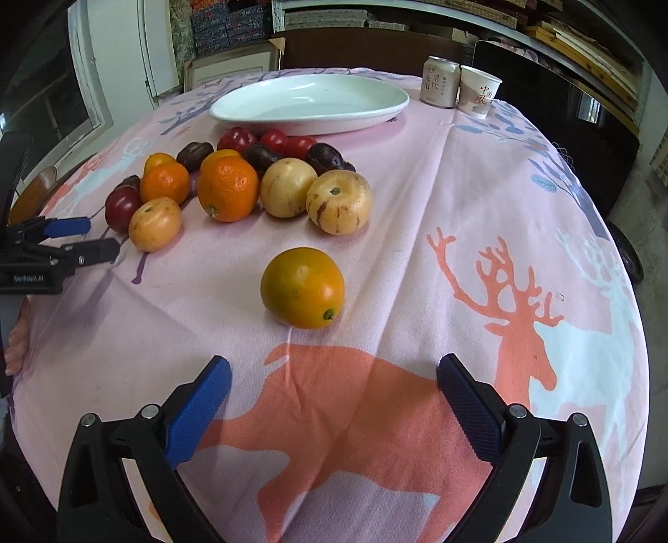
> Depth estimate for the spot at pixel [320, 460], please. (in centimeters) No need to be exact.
around 9 cm
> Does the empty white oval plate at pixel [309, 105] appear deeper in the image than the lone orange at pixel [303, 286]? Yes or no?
yes
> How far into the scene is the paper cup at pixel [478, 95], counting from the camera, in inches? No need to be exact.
around 11 in
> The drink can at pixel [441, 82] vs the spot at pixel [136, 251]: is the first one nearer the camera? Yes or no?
no
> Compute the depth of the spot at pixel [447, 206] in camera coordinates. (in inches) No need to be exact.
around 7 in
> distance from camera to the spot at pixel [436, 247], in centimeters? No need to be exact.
around 15 cm
